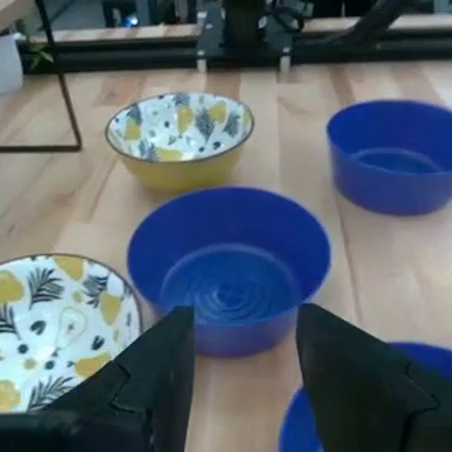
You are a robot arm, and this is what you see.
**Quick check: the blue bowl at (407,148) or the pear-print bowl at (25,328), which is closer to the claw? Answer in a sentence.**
If you compare the blue bowl at (407,148) and the pear-print bowl at (25,328), the one nearest the gripper jaws is the pear-print bowl.

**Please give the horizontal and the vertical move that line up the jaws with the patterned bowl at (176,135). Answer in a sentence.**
Aiming the tool tip at the patterned bowl at (176,135) without moving forward requires 4.2 centimetres to the left and 1.4 centimetres up.

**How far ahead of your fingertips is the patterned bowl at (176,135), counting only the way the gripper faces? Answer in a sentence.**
Depth-wise, along the approach, the patterned bowl at (176,135) lies in front of the fingers by 33.1 centimetres.

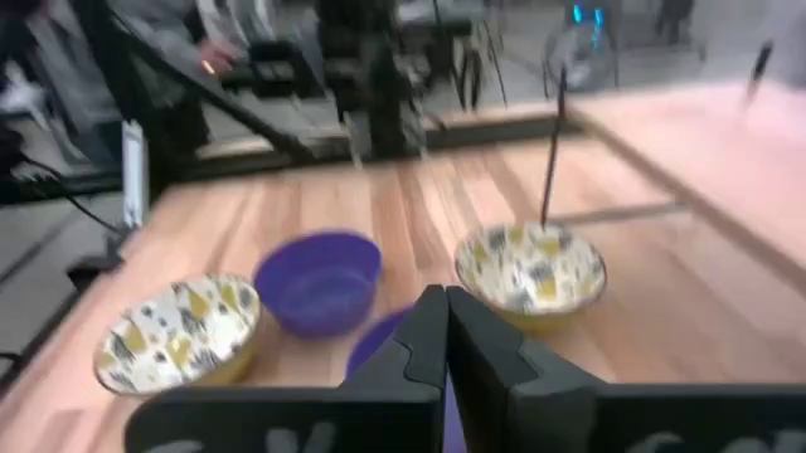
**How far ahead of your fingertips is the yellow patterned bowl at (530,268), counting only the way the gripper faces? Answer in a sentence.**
Depth-wise, along the approach, the yellow patterned bowl at (530,268) lies in front of the fingers by 25.7 centimetres.

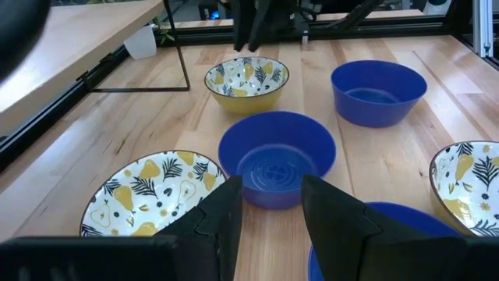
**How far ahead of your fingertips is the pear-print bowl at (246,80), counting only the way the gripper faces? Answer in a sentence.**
Depth-wise, along the approach, the pear-print bowl at (246,80) lies in front of the fingers by 33.0 centimetres.

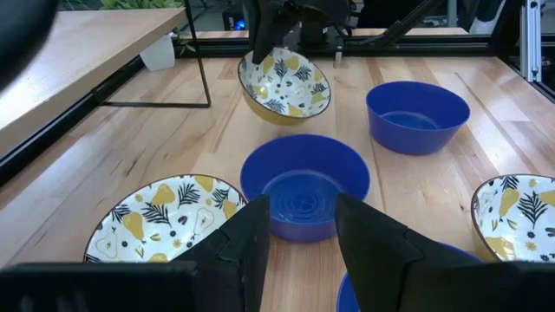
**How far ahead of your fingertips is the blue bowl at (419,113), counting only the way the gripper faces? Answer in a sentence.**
Depth-wise, along the approach, the blue bowl at (419,113) lies in front of the fingers by 29.8 centimetres.

